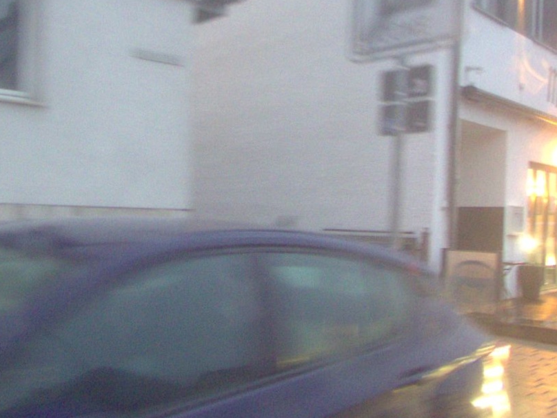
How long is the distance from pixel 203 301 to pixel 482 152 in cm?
1018

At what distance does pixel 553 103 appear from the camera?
14.0 meters

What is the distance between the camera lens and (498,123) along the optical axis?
39.5ft

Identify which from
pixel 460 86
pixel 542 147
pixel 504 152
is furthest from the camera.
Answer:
pixel 542 147

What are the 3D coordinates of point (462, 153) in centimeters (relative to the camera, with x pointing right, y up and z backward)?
(262, 77, -1080)

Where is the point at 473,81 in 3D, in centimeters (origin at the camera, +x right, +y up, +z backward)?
(273, 177, -1070)

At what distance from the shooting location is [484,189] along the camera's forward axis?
12.7 metres

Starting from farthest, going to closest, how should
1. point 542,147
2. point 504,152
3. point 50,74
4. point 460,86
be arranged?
point 542,147 → point 504,152 → point 460,86 → point 50,74

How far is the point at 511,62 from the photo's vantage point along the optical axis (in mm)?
12280

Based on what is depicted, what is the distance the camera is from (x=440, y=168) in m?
10.3

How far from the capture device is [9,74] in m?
5.31

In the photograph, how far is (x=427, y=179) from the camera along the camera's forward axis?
10353mm

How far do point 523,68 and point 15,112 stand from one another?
32.0ft

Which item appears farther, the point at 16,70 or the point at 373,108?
the point at 373,108

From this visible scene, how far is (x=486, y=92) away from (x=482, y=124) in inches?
47.2

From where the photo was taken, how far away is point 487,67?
11.5 m

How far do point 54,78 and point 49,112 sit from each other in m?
0.27

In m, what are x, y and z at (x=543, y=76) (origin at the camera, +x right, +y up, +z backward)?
(4.67, 2.29, -13.60)

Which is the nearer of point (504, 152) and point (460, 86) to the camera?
point (460, 86)

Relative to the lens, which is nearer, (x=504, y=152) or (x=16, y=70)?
(x=16, y=70)

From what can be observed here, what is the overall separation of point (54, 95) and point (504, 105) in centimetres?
850

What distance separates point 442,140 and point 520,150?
2954mm

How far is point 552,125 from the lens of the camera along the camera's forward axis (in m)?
14.0
